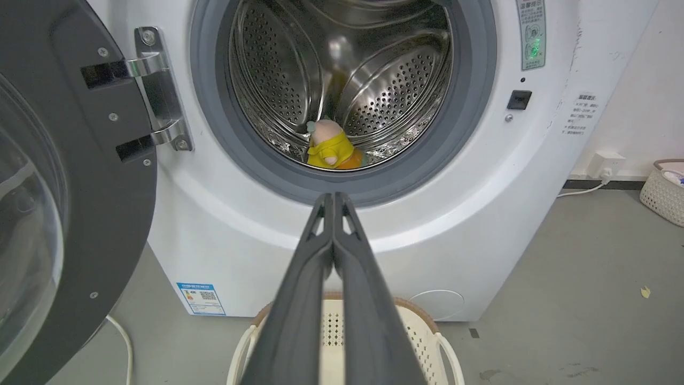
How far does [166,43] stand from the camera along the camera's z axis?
0.272 metres

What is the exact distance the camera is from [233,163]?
35.3cm

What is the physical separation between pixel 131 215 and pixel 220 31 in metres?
0.223

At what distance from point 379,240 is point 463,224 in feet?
0.421

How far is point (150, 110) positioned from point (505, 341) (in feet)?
2.437

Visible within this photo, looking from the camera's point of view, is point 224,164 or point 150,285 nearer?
point 224,164

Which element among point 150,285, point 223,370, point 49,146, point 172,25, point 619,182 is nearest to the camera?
point 49,146

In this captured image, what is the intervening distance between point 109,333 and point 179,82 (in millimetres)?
576

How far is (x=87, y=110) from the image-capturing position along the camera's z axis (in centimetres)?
22.4

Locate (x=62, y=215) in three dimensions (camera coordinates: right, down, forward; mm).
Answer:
(-253, 27, 229)

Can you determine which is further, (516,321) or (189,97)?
(516,321)

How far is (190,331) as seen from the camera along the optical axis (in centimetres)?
54.0

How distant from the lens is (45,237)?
195 mm

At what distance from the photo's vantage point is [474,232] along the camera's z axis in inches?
15.15

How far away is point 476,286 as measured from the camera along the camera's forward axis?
0.462 meters

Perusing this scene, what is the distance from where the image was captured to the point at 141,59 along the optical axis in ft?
0.842

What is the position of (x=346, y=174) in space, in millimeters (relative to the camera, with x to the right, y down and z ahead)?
(14, -20, 439)

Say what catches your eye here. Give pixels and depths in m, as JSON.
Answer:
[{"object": "doll", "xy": [328, 149], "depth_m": 0.510}]
